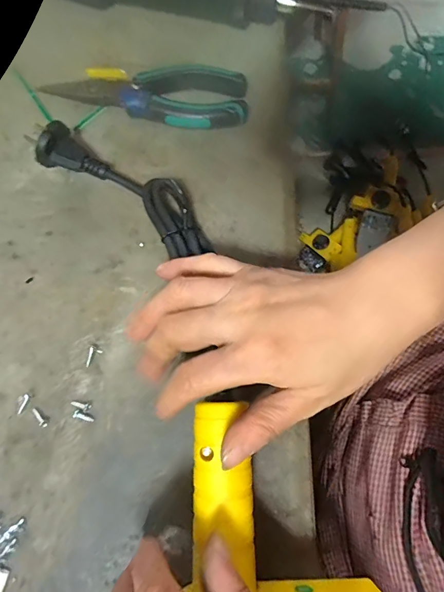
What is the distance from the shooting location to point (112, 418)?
24.0 centimetres

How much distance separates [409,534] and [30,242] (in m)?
0.373

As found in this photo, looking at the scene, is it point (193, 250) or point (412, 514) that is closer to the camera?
point (193, 250)

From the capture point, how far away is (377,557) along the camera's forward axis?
31.6 cm

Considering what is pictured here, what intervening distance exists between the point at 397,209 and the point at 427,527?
0.858 metres

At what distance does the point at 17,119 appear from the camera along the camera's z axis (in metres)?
0.296

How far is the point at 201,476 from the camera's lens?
0.199 m

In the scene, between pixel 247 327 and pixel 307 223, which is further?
pixel 307 223

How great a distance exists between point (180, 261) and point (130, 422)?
0.108 m

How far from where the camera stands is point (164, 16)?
32.3 cm

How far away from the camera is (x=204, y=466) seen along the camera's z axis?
19.9 cm

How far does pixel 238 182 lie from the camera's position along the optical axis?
28.8cm

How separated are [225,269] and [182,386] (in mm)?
72

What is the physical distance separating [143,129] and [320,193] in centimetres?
97.6

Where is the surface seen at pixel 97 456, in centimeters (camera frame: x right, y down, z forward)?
(-7.8, 10.1, 23.3)

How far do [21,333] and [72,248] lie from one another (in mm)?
68

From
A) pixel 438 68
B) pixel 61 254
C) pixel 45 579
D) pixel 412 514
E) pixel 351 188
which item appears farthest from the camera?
pixel 438 68

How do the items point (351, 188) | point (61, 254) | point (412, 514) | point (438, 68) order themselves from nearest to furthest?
point (61, 254) → point (412, 514) → point (351, 188) → point (438, 68)

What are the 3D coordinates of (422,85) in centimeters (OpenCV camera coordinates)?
(71.4, -75.3, 132.3)

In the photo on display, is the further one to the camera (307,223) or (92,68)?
(307,223)

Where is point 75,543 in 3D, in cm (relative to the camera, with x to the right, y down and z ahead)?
(-8.8, 14.9, 22.3)

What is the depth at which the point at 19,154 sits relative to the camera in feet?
0.946

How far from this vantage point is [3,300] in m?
0.259
